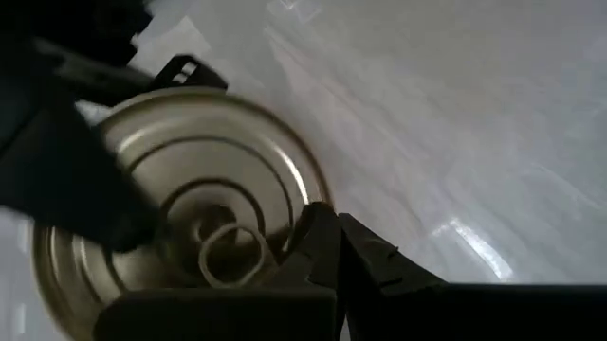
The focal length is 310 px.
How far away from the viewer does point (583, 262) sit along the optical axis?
0.335 feet

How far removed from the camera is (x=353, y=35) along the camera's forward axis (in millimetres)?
195

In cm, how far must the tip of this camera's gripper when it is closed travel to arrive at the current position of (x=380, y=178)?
4.3

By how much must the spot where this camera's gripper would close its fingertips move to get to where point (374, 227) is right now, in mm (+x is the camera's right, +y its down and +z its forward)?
(18, 6, 24)

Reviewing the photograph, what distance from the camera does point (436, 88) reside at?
0.506ft

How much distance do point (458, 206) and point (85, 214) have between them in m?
0.133

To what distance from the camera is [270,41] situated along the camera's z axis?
224 millimetres

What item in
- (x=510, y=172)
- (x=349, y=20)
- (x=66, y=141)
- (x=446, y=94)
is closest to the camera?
(x=66, y=141)

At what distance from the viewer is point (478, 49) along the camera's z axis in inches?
6.15

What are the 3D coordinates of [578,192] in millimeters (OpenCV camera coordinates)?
(100, 8, 112)

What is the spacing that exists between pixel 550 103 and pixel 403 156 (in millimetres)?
65

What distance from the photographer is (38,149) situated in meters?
0.087

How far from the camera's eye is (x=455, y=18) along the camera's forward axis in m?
0.171

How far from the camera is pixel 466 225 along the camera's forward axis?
0.120m

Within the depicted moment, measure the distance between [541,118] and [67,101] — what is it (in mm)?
174

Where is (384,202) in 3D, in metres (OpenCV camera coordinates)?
(0.034, 0.014, 0.136)

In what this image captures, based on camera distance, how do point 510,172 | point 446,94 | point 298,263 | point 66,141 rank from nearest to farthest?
point 298,263 < point 66,141 < point 510,172 < point 446,94

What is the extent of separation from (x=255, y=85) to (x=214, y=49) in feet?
0.224

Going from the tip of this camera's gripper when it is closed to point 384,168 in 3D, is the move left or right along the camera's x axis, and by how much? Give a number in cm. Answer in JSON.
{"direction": "right", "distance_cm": 2.5}

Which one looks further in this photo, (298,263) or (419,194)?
(419,194)

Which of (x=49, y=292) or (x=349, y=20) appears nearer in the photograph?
(x=49, y=292)

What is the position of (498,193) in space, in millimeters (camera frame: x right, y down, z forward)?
(76, 9, 121)

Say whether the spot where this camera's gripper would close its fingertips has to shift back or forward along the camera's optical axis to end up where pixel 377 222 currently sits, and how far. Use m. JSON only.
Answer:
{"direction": "forward", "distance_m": 0.025}

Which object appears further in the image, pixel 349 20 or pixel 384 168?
pixel 349 20

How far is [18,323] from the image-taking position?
0.599 ft

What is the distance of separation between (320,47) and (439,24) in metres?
0.072
